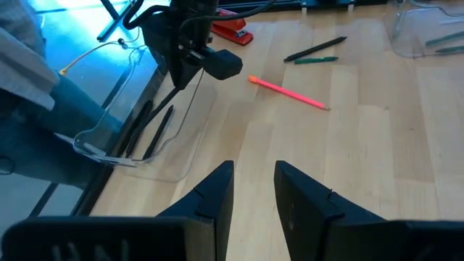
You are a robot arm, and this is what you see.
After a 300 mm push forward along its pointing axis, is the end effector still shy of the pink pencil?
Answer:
Yes.
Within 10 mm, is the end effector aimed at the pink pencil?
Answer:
No.
